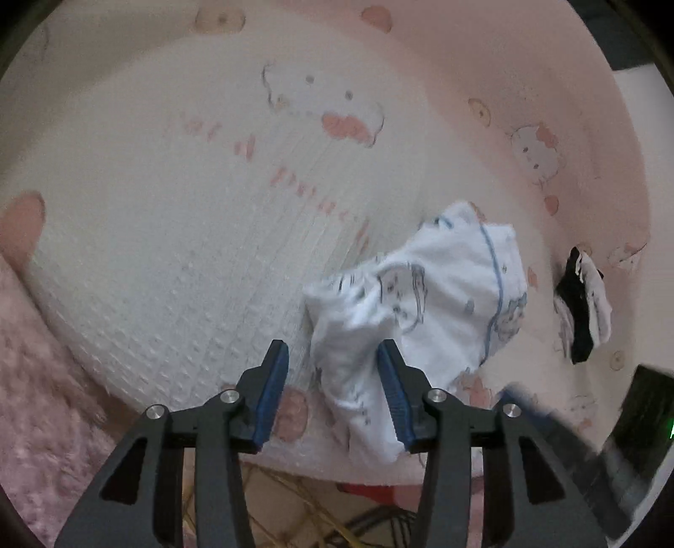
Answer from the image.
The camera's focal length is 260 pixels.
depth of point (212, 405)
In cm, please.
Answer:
Roughly 7.2 centimetres from the viewpoint.
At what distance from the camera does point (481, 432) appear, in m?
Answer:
The camera is 0.066 metres from point (481, 432).
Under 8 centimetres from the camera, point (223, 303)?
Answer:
no
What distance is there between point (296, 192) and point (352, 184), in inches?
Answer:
Looks like 2.1 inches.
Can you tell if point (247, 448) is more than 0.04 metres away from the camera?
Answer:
yes
